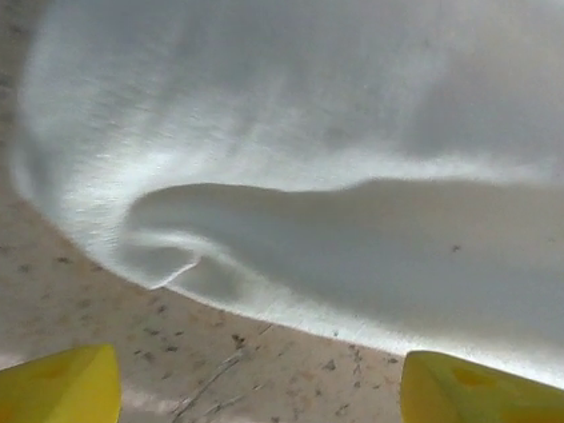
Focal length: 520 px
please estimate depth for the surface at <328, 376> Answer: Depth: 13.2 centimeters.
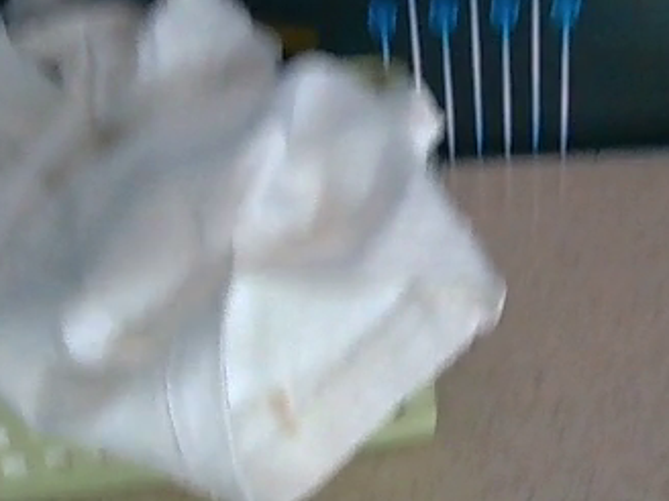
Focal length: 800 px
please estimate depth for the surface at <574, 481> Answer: Depth: 27.0 centimeters.
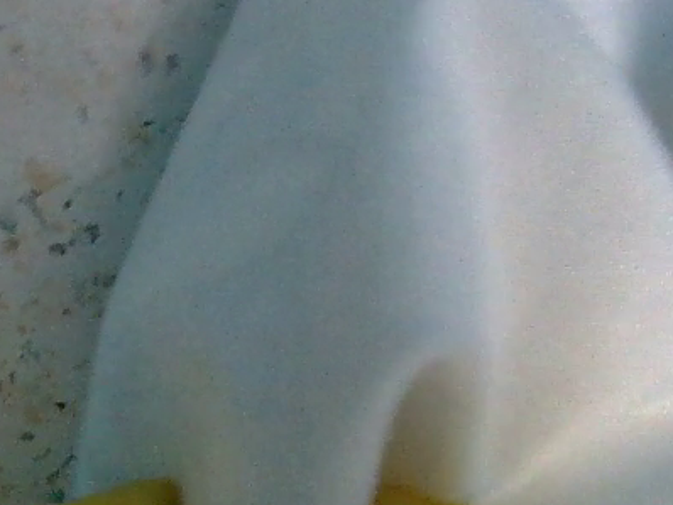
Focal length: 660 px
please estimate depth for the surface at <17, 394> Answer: Depth: 8.3 centimeters.
